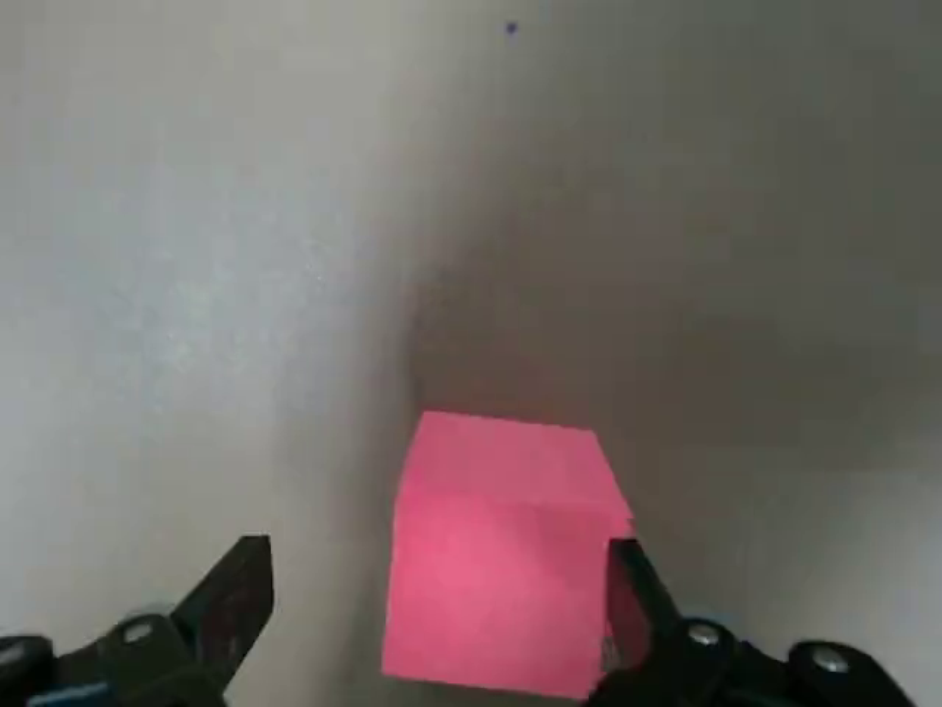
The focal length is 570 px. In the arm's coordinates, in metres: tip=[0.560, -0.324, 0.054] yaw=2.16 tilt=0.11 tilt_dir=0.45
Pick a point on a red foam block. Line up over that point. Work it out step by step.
Red foam block: pixel (504, 550)
Going straight down, the gripper lands at: (443, 546)
Offset right in the picture ~ 0.017 m
Offset up in the picture ~ 0.003 m
Picture right, in the arm's axes = (cos(yaw), sin(yaw)) = (cos(2.16), sin(2.16)) = (-0.556, 0.831)
Picture up, in the arm's axes = (-sin(yaw), cos(yaw)) = (-0.831, -0.556)
Move = offset right * picture right + offset up * picture up = 0.017 * (-0.556, 0.831) + 0.003 * (-0.831, -0.556) = (-0.012, 0.012) m
New position = tip + move = (0.560, -0.324) + (-0.012, 0.012) = (0.548, -0.312) m
Length of the move = sqrt((-0.012)**2 + 0.012**2) = 0.017 m
Lined up before the move (within 0.02 m)? 0.017 < 0.02, so yes
